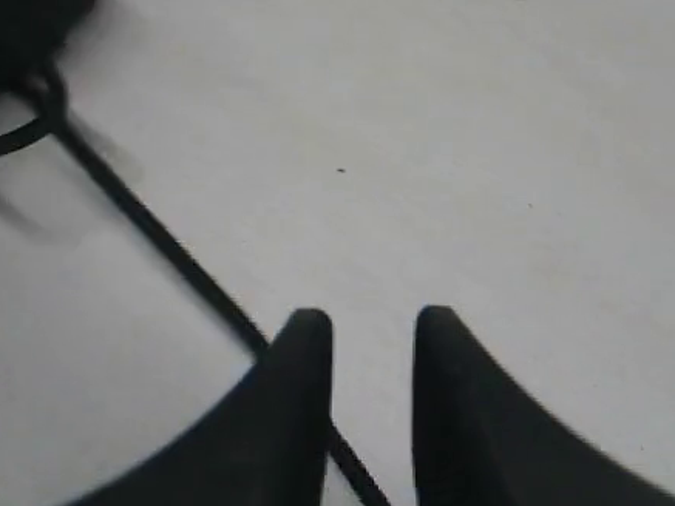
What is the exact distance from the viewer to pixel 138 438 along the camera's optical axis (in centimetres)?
27.9

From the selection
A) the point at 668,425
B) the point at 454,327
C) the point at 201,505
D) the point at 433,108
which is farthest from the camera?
the point at 433,108

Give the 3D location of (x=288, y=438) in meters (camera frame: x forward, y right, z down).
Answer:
(0.079, -0.005, 0.019)

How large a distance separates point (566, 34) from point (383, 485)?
0.203 meters

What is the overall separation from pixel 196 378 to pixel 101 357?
1.44 inches

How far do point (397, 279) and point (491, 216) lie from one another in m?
0.046

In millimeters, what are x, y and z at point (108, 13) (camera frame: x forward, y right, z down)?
(345, -105, -110)

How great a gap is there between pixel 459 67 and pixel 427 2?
3.7 centimetres

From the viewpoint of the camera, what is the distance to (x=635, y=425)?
0.902ft

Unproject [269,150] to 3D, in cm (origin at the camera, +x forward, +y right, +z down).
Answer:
(31.6, -2.8, -4.3)

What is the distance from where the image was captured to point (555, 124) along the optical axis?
0.314 metres

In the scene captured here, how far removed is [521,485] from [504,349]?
0.723 ft

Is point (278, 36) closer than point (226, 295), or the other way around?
point (226, 295)

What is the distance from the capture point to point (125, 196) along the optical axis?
30.7 centimetres

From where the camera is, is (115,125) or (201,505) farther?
(115,125)

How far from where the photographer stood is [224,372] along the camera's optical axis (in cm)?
28.5

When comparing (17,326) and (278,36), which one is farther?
(278,36)

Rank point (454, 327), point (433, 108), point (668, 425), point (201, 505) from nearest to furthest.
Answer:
1. point (201, 505)
2. point (454, 327)
3. point (668, 425)
4. point (433, 108)

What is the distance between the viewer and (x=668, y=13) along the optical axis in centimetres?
32.8

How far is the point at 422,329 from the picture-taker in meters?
0.109

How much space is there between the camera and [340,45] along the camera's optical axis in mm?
333

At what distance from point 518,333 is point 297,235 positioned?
0.093 meters

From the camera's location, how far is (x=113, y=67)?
0.334m
